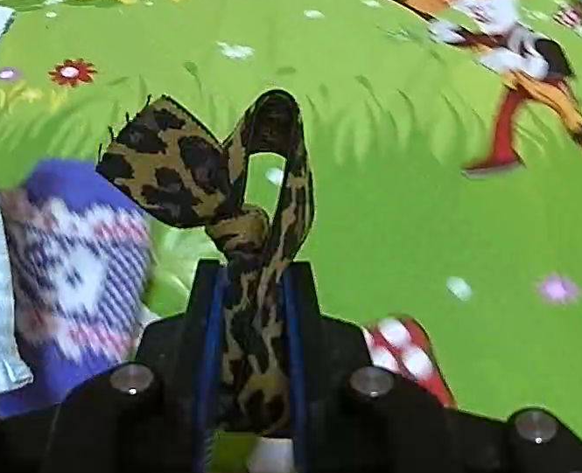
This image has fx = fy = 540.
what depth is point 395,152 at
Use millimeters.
Roughly 321 mm from the viewpoint.
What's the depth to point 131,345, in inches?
I'd say 9.2 in.
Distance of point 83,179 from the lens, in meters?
Roughly 0.237 m.
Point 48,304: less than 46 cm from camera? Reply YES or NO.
YES.
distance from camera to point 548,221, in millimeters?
Close to 288 mm.
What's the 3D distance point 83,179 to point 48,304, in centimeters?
Somewhere around 6.1 cm.
